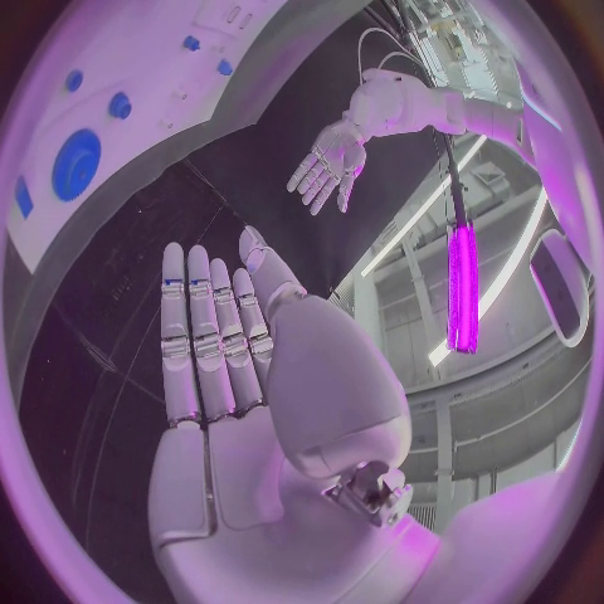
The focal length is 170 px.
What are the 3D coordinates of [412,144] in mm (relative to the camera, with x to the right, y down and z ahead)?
(835, -909, 848)

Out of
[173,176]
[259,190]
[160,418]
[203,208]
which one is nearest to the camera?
[160,418]

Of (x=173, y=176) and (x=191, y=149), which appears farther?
(x=173, y=176)

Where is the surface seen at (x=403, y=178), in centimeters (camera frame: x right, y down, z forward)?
(80.7, -74.6, 99.9)

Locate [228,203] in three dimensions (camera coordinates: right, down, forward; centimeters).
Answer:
(-36.6, -42.7, 81.9)

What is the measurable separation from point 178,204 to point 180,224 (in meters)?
0.077

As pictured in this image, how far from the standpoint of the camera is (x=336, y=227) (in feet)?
3.652

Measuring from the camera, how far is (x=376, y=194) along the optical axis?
104.1 centimetres

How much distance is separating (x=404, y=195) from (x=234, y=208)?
124.8cm

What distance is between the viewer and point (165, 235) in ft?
1.910

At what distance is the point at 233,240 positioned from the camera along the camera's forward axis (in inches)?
32.66

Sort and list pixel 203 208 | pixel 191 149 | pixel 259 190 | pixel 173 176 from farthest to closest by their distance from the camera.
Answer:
1. pixel 259 190
2. pixel 203 208
3. pixel 173 176
4. pixel 191 149

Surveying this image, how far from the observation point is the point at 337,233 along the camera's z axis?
1.141 m

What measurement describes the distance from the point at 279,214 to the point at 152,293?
738mm

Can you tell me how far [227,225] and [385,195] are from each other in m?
1.090

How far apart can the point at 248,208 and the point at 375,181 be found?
858 millimetres

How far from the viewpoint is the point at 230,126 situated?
402 mm

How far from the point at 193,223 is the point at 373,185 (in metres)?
1.120

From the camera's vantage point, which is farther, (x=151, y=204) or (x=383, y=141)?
(x=383, y=141)

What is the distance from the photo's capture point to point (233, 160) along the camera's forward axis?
73.7cm

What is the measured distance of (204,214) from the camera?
2.368 ft

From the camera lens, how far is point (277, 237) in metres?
1.007

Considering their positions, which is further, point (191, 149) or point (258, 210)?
point (258, 210)
